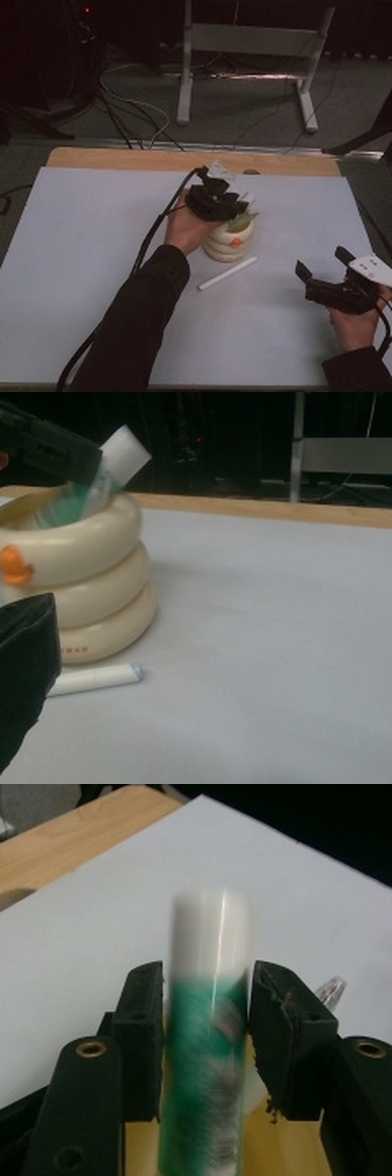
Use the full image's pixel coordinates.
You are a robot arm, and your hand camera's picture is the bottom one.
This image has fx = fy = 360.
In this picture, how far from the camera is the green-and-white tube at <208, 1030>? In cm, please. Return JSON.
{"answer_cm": 9.0}

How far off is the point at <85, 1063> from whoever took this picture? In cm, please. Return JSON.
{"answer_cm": 6.6}

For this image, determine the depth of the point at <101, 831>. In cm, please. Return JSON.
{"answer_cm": 38.2}

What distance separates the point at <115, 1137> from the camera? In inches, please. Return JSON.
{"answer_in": 2.0}

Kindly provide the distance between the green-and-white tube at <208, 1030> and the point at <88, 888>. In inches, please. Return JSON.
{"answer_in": 9.6}

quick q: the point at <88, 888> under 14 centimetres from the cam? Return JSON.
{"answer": false}

